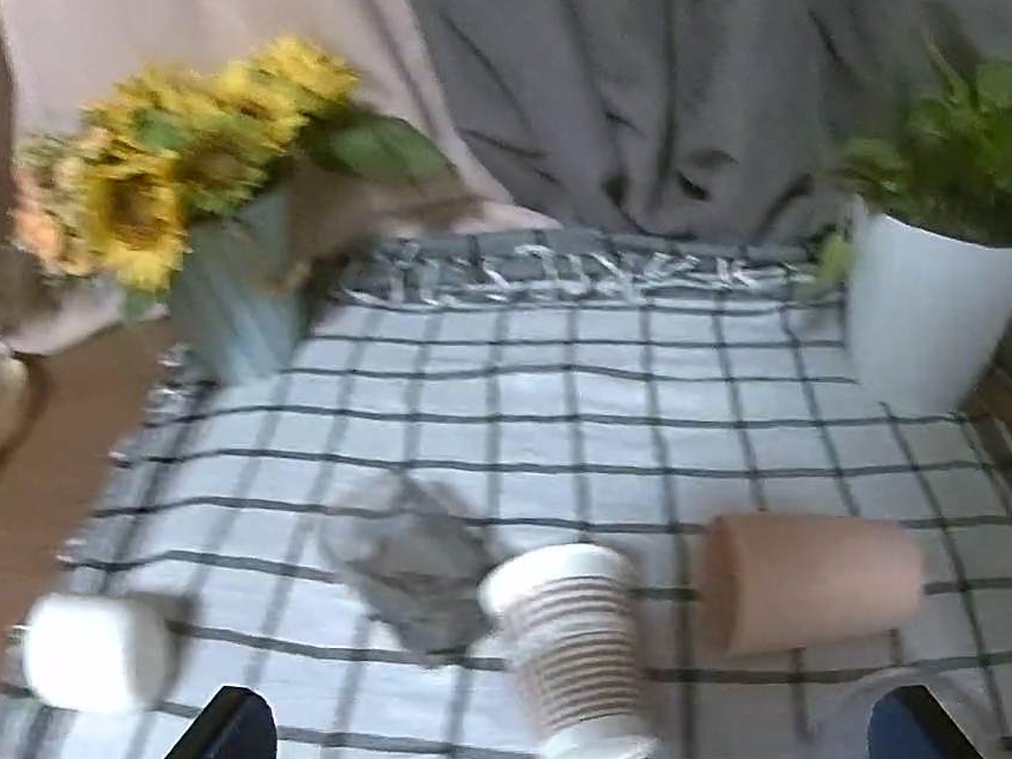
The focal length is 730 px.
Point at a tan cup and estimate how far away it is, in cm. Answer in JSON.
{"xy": [779, 582], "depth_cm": 32.7}
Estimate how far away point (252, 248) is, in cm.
48.5
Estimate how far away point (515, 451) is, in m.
0.49
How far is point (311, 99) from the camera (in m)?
0.45
